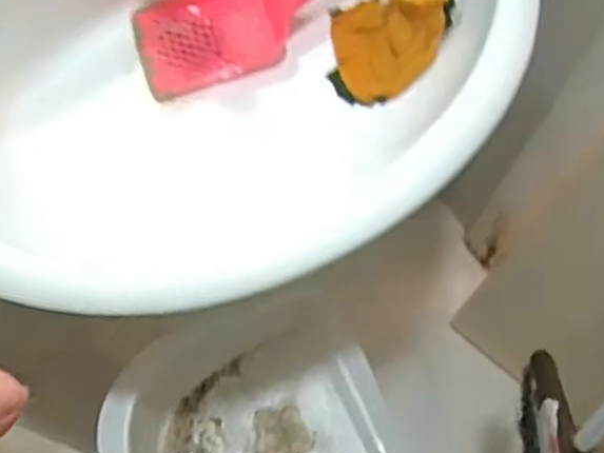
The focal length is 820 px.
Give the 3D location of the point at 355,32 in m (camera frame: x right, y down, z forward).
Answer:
(0.047, -0.169, 0.708)

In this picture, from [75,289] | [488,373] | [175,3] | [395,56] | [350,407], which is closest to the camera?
[75,289]

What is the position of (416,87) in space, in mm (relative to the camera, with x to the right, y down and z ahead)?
(94, -114, 665)

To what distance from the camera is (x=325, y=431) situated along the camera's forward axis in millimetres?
824

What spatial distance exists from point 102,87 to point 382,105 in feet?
0.781

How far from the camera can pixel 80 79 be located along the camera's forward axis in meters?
0.701

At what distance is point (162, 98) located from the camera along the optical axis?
0.711m

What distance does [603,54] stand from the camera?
2.613 ft

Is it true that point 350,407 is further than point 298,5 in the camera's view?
Yes

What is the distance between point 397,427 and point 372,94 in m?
0.668

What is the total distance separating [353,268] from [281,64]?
21.02 inches

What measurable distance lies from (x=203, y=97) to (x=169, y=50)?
5.5cm

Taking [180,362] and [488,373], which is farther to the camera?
[488,373]

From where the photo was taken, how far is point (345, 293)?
120.8 cm

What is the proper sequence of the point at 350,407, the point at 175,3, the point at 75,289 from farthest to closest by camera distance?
the point at 350,407 → the point at 175,3 → the point at 75,289

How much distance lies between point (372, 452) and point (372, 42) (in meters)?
0.400

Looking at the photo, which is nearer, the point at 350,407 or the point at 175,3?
the point at 175,3

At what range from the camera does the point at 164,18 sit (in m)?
0.742

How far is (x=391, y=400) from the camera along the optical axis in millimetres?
1217

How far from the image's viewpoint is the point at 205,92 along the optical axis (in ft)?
2.366

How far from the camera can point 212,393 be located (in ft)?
2.782

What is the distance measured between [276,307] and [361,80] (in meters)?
0.284

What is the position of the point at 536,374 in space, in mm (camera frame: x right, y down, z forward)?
(234, 148, 807)
